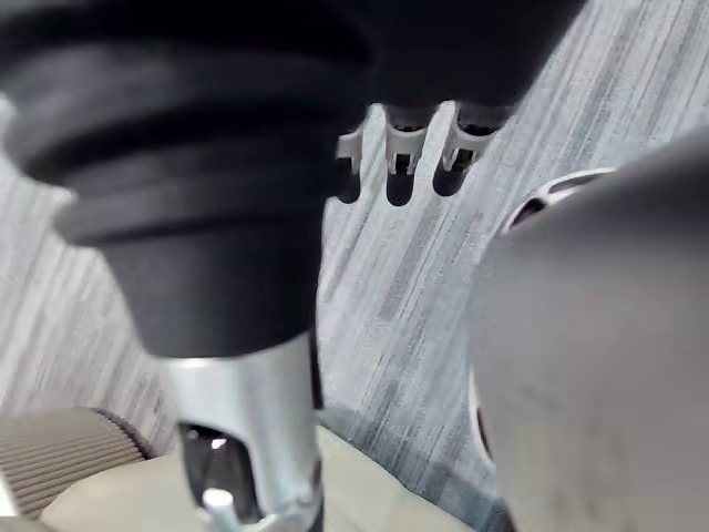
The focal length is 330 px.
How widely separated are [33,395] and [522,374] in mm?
1185

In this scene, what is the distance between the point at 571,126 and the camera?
51.8 cm

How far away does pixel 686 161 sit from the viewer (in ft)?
0.17

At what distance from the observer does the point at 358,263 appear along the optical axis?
612mm

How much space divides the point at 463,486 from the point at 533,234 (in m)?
0.54

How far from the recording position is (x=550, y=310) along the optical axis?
0.06m

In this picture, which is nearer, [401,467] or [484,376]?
[484,376]

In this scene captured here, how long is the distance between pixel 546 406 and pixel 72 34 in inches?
3.42

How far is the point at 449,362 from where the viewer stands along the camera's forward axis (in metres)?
0.53

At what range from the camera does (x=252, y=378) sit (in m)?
0.05

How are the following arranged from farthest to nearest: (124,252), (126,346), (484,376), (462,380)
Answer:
(126,346)
(462,380)
(484,376)
(124,252)

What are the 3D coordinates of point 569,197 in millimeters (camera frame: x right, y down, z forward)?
(49, -18, 73)

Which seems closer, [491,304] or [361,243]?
[491,304]

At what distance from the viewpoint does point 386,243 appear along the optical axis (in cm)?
59.9

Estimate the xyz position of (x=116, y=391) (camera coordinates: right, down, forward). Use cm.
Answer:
(-52.2, 25.6, 75.8)

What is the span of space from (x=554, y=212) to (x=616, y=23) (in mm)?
706

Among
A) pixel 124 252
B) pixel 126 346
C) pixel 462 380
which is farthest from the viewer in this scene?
pixel 126 346

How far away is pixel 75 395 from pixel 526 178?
107.4 cm

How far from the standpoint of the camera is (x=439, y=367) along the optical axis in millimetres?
533

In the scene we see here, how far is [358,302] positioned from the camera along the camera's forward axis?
0.60 meters

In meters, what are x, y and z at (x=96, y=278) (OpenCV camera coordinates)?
(-0.609, -0.001, 0.813)

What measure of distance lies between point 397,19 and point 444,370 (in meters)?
0.54
